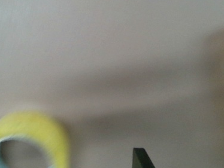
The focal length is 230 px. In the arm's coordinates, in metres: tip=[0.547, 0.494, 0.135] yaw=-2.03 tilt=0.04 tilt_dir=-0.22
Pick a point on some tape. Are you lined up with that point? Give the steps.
Tape: at (45, 138)
Spot straight below the gripper: (74, 105)
Error right in the image ~ -0.035 m
Error up in the image ~ -0.034 m
Image right, in the arm's axes = (cos(yaw), sin(yaw)) = (cos(-2.03), sin(-2.03)) = (-0.443, -0.896)
Image up, in the arm's axes = (-sin(yaw), cos(yaw)) = (0.896, -0.443)
Move = error right * image right + error up * image up = -0.035 * (-0.443, -0.896) + (-0.034) * (0.896, -0.443) = (-0.015, 0.046) m
Goal = tip + move = (0.547, 0.494) + (-0.015, 0.046) = (0.532, 0.540) m
Length of the move = sqrt((-0.015)**2 + 0.046**2) = 0.048 m
Lined up (within 0.02 m)? 0.048 >= 0.02, so no
